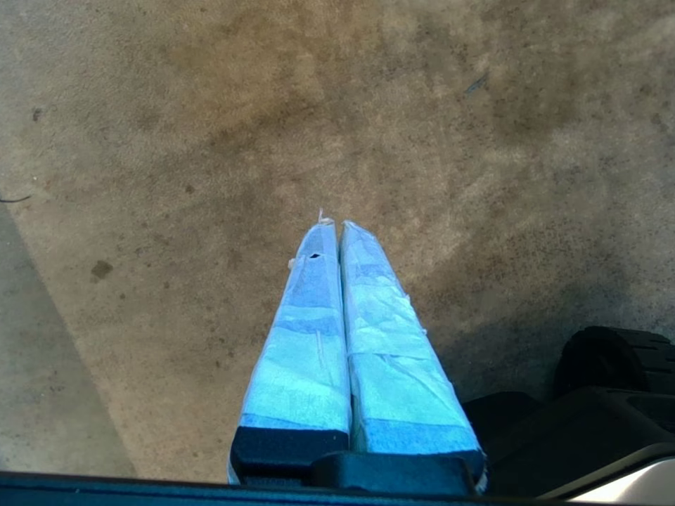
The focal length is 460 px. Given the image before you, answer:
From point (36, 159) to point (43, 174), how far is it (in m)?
0.02

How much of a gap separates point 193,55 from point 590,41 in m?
0.40

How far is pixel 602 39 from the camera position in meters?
0.48

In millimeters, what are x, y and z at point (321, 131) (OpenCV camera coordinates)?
(-19, -126, 477)

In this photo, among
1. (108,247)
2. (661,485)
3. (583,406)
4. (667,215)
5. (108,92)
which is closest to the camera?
(661,485)

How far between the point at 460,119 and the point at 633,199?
20.9cm

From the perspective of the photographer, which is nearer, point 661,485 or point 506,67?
point 661,485

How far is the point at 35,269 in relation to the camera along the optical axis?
1.592 feet

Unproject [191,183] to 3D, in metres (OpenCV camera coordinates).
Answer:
(-0.159, -0.074, 0.478)

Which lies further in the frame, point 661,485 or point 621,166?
point 621,166

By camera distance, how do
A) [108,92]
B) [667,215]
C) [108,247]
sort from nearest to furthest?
[108,92], [108,247], [667,215]

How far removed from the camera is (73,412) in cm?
52.9

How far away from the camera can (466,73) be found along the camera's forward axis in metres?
0.47

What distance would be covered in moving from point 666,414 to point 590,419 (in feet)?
0.18

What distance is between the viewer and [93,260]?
488mm

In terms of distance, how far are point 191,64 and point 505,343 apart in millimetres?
464

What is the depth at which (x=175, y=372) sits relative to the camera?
526mm

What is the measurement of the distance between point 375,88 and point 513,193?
18.5 cm

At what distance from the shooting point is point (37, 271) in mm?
486

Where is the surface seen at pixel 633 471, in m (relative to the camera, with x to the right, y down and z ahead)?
(0.179, 0.134, 0.293)

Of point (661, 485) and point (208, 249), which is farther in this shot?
point (208, 249)

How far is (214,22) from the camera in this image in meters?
0.44

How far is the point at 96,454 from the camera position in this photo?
1.786 ft
